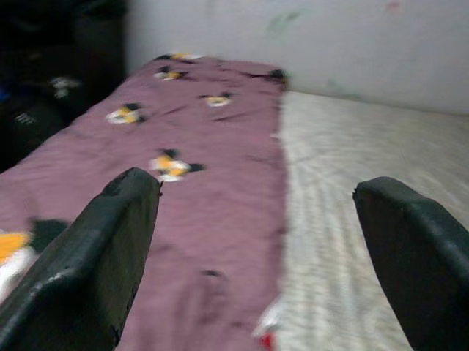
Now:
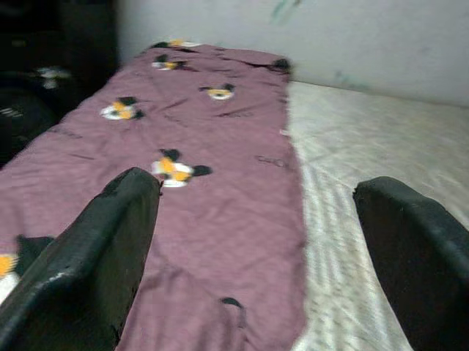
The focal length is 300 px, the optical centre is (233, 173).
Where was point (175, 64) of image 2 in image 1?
[177, 74]
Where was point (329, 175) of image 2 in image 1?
[315, 173]
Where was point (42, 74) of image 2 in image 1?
[55, 84]
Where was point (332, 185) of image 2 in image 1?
[316, 182]
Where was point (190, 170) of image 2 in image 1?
[185, 167]
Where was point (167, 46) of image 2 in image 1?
[170, 58]
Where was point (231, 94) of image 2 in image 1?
[228, 102]
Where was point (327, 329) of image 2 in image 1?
[299, 301]
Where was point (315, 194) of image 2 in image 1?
[299, 189]
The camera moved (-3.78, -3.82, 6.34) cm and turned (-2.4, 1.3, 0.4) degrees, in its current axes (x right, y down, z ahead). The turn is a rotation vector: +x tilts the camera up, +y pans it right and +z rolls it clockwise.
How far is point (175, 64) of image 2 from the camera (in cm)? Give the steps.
Same point in image 1: (177, 74)
Lens distortion: small
Without the rotation = (177, 74) rotated by (2.4, -1.3, -0.4) degrees = (168, 60)
Parallax in x = 168 − 175 = -7 px, too small to triangulate
Estimated depth ≈ 114.6 cm
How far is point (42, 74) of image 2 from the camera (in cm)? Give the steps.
Same point in image 1: (55, 84)
Lens distortion: small
Without the rotation = (55, 84) rotated by (2.4, -1.3, -0.4) degrees = (42, 70)
Parallax in y = 70 − 74 = -4 px, too small to triangulate
Estimated depth ≈ 105.0 cm
